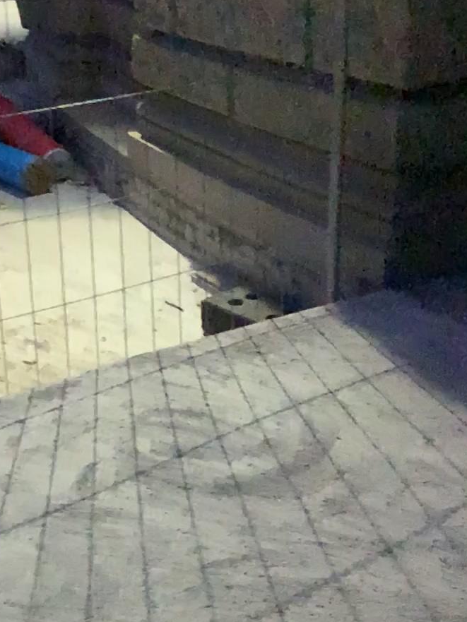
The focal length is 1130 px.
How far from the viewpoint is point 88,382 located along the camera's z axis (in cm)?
333

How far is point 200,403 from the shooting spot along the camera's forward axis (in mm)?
3183

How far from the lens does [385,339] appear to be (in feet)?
11.7

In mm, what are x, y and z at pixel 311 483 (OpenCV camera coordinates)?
(192, 424, 2777)

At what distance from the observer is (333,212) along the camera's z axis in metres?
3.96

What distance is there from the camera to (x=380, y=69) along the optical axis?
3.84m

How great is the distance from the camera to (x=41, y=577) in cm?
242

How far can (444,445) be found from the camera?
2.93 meters

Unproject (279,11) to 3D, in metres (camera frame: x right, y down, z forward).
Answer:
(0.16, -1.05, 4.05)

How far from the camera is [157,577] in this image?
7.93 feet

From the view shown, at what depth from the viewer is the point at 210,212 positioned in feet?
12.0

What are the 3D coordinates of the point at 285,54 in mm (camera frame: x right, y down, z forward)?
(175, -891, 4005)
